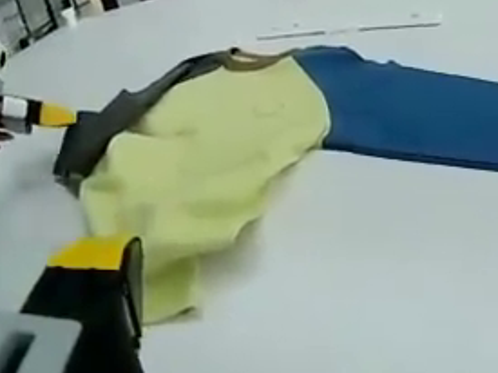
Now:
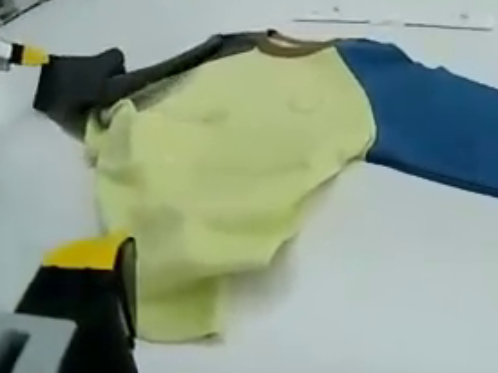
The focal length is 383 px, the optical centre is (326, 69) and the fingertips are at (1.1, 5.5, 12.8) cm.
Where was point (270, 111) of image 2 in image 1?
[236, 118]
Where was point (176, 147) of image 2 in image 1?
[151, 157]
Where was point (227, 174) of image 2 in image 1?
[197, 174]
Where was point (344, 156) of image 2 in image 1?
[302, 147]
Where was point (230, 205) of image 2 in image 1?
[199, 197]
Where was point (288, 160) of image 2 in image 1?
[250, 154]
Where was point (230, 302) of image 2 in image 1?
[203, 279]
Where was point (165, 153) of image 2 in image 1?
[141, 162]
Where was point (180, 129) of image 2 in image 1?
[154, 142]
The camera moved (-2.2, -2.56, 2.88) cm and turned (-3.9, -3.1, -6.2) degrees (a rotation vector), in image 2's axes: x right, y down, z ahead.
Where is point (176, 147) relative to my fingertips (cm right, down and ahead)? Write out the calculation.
Same point in image 1: (151, 157)
Lens distortion: large, but it mostly cancels out here
With the camera's turn undone = (151, 157) rotated by (3.9, 3.1, 6.2) degrees = (171, 111)
Parallax in y = 111 - 147 = -36 px
Pixels from centre = 111 - 69 = 42 px
Depth = (focal length * move down - pixels from centre * move ahead) / parallax = (383 * (-2.56) - 42 * 2.88) / (-36) = (-980.48 - 120.96) / (-36) = -1101.44 / (-36) = 30.6 cm
Right of the camera ~ -12.9 cm
Down from the camera ~ 6.7 cm
Offset = (right, down, depth) - fingertips = (-12.9, 6.7, 30.6) - (1.1, 5.5, 12.8) = (-14.0, 1.2, 17.8) cm
Is that point where the fingertips would close? no
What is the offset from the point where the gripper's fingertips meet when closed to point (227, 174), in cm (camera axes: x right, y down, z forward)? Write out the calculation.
Same point in image 1: (197, 174)
Lens distortion: large, but it mostly cancels out here
With the camera's turn undone = (197, 174) rotated by (3.9, 3.1, 6.2) degrees = (213, 132)
Parallax in y = 132 - 174 = -42 px
Pixels from centre = 132 - 69 = 63 px
Depth = (focal length * move down - pixels from centre * move ahead) / parallax = (383 * (-2.56) - 63 * 2.88) / (-42) = (-980.48 - 181.44) / (-42) = -1161.92 / (-42) = 27.7 cm
Right of the camera ~ -7.6 cm
Down from the camera ~ 8.0 cm
Offset = (right, down, depth) - fingertips = (-7.6, 8.0, 27.7) - (1.1, 5.5, 12.8) = (-8.7, 2.5, 14.9) cm
Is that point where the fingertips would close? no
